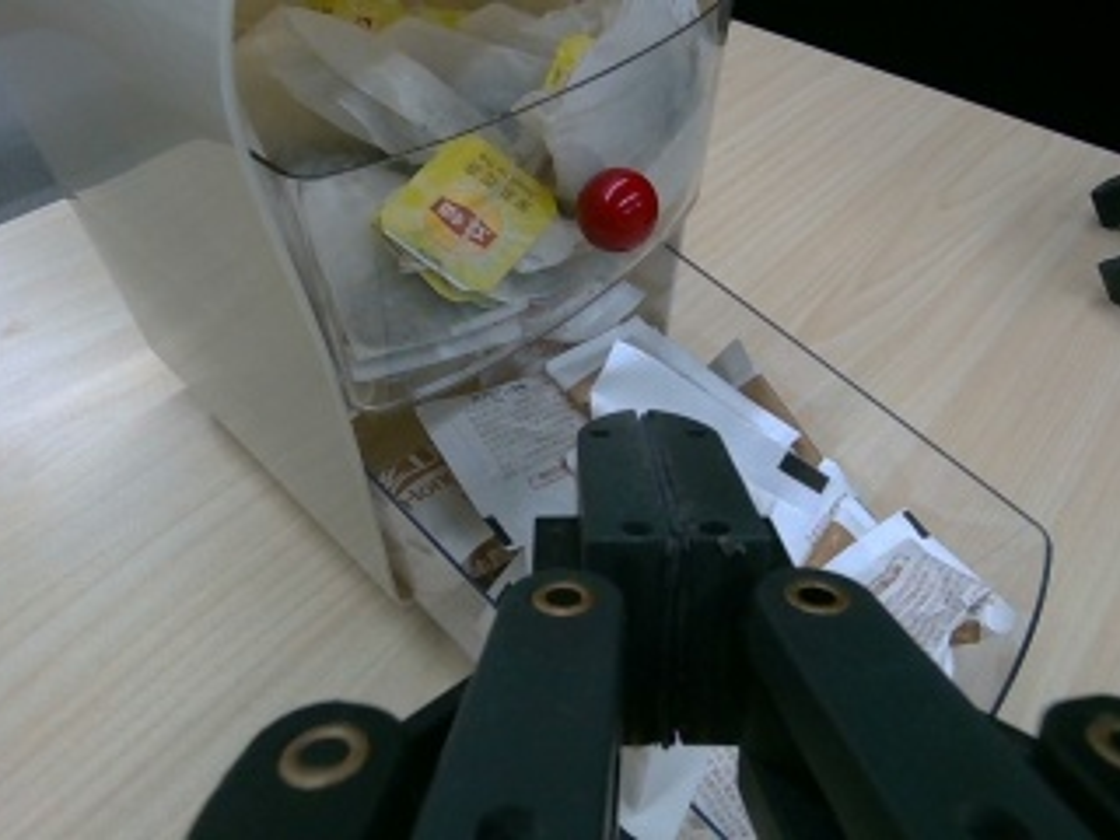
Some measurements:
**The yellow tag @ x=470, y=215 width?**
2.7 centimeters

